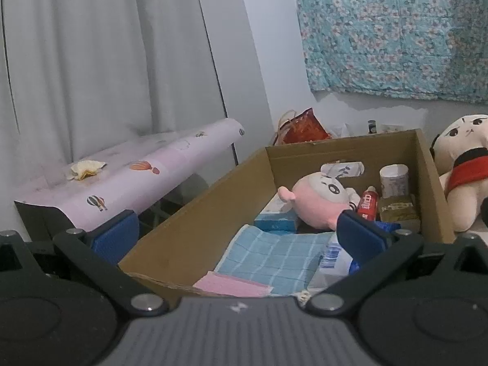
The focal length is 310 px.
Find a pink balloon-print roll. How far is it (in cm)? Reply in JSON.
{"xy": [137, 173], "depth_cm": 78.6}
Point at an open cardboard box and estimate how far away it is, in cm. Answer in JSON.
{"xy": [194, 223], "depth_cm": 35.2}
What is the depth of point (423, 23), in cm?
130.3
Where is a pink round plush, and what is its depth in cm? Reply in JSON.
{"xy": [317, 200], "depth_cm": 40.6}
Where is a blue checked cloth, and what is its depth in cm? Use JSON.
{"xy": [276, 257], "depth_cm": 37.4}
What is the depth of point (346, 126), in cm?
166.6
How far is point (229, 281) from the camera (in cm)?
32.4
